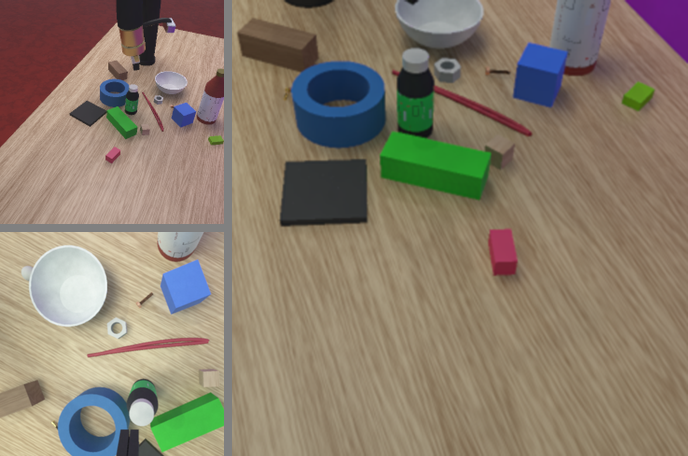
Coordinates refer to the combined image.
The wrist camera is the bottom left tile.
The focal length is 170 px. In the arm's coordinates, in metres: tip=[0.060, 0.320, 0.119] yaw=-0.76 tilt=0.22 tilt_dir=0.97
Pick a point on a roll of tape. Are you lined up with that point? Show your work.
Roll of tape: pixel (83, 439)
Where the gripper would land: (135, 409)
Error right in the image ~ -0.097 m
Error up in the image ~ -0.087 m
Image right, in the arm's axes = (cos(yaw), sin(yaw)) = (cos(-0.76), sin(-0.76)) = (0.725, -0.689)
Image up, in the arm's axes = (-sin(yaw), cos(yaw)) = (0.689, 0.725)
Move = error right * image right + error up * image up = -0.097 * (0.725, -0.689) + (-0.087) * (0.689, 0.725) = (-0.130, 0.004) m
Target = tip + move = (0.060, 0.320) + (-0.130, 0.004) = (-0.070, 0.324) m
Length of the move = sqrt((-0.130)**2 + 0.004**2) = 0.130 m
Lined up (within 0.02 m)? 0.130 >= 0.02, so no
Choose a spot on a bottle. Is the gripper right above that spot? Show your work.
Bottle: pixel (142, 402)
Where the gripper would land: (135, 409)
Error right in the image ~ 0.009 m
Error up in the image ~ 0.008 m
Image right, in the arm's axes = (cos(yaw), sin(yaw)) = (cos(-0.76), sin(-0.76)) = (0.725, -0.689)
Image up, in the arm's axes = (-sin(yaw), cos(yaw)) = (0.689, 0.725)
Move = error right * image right + error up * image up = 0.009 * (0.725, -0.689) + 0.008 * (0.689, 0.725) = (0.012, 0.000) m
Target = tip + move = (0.060, 0.320) + (0.012, 0.000) = (0.072, 0.320) m
Length of the move = sqrt(0.012**2 + 0.000**2) = 0.012 m
Lined up (within 0.02 m)? 0.012 < 0.02, so yes
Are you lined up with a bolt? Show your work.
Bolt: pixel (144, 300)
Where the gripper would land: (135, 409)
Error right in the image ~ 0.009 m
Error up in the image ~ 0.156 m
Image right, in the arm's axes = (cos(yaw), sin(yaw)) = (cos(-0.76), sin(-0.76)) = (0.725, -0.689)
Image up, in the arm's axes = (-sin(yaw), cos(yaw)) = (0.689, 0.725)
Move = error right * image right + error up * image up = 0.009 * (0.725, -0.689) + 0.156 * (0.689, 0.725) = (0.114, 0.107) m
Target = tip + move = (0.060, 0.320) + (0.114, 0.107) = (0.174, 0.427) m
Length of the move = sqrt(0.114**2 + 0.107**2) = 0.156 m
Lined up (within 0.02 m)? 0.156 >= 0.02, so no
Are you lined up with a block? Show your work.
Block: pixel (188, 421)
Where the gripper would land: (135, 409)
Error right in the image ~ 0.081 m
Error up in the image ~ -0.046 m
Image right, in the arm's axes = (cos(yaw), sin(yaw)) = (cos(-0.76), sin(-0.76)) = (0.725, -0.689)
Image up, in the arm's axes = (-sin(yaw), cos(yaw)) = (0.689, 0.725)
Move = error right * image right + error up * image up = 0.081 * (0.725, -0.689) + (-0.046) * (0.689, 0.725) = (0.027, -0.089) m
Target = tip + move = (0.060, 0.320) + (0.027, -0.089) = (0.087, 0.231) m
Length of the move = sqrt(0.027**2 + (-0.089)**2) = 0.093 m
Lined up (within 0.02 m)? 0.093 >= 0.02, so no
